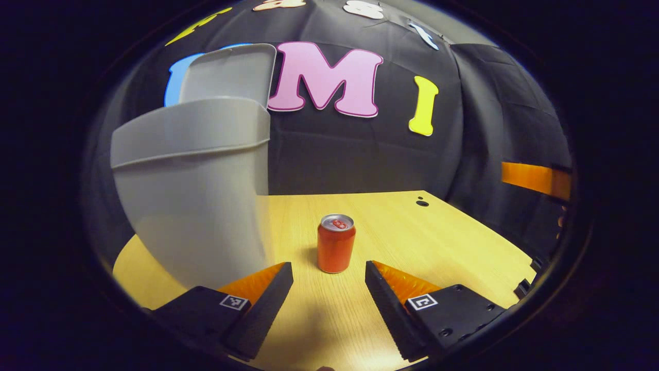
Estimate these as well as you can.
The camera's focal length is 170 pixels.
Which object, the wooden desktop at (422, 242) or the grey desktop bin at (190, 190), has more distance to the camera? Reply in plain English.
Seen from the camera, of the wooden desktop at (422, 242) and the grey desktop bin at (190, 190) the further one is the wooden desktop.
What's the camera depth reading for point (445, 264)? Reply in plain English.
Seen from the camera, point (445, 264) lies at a depth of 11.1 in.
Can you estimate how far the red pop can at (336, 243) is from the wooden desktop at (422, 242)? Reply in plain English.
The estimated distance from the red pop can at (336, 243) to the wooden desktop at (422, 242) is 10.9 in.
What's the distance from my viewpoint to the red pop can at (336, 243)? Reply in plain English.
Measured from the camera, the red pop can at (336, 243) is 9.7 in away.
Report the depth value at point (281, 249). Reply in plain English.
In camera coordinates, point (281, 249) has a depth of 13.1 in.
